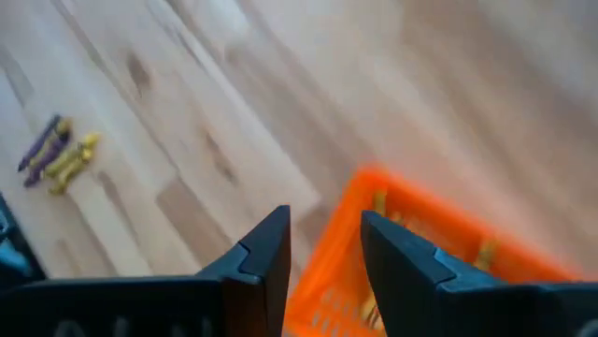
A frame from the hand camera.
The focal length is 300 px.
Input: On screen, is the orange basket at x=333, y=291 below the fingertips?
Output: Yes.
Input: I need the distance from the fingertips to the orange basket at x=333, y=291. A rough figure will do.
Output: Distance is 112 mm.
